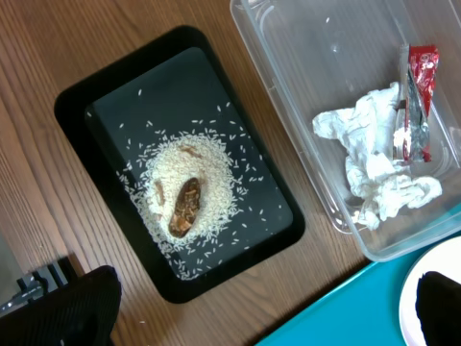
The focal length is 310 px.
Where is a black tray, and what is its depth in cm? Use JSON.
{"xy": [139, 101], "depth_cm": 36.9}
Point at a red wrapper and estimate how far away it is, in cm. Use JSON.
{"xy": [421, 72], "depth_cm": 33.5}
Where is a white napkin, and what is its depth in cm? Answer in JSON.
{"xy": [370, 154], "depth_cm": 33.7}
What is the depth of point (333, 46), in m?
0.375
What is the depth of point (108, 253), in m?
0.384
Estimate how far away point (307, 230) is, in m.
0.392
